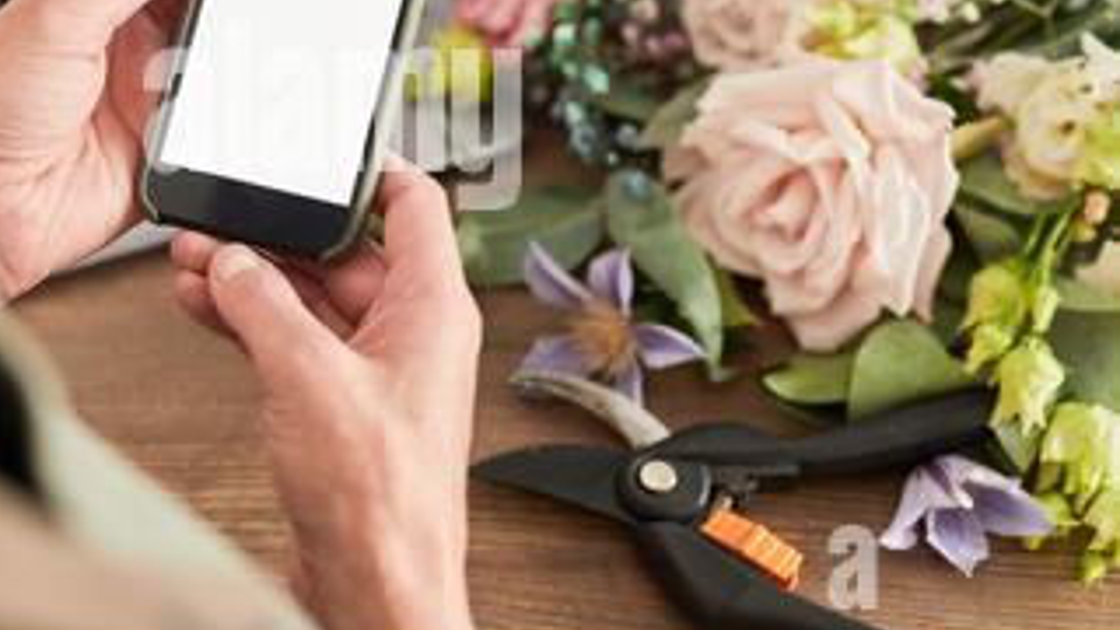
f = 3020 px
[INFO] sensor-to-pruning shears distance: 952 millimetres
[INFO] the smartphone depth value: 944 millimetres
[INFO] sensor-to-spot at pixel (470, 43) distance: 1068 millimetres
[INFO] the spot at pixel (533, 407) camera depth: 999 millimetres
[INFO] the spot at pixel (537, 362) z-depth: 998 millimetres
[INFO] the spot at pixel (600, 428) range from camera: 991 millimetres
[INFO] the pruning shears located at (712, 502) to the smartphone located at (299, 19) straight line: 201 millimetres
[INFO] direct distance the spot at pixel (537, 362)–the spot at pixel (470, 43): 130 millimetres
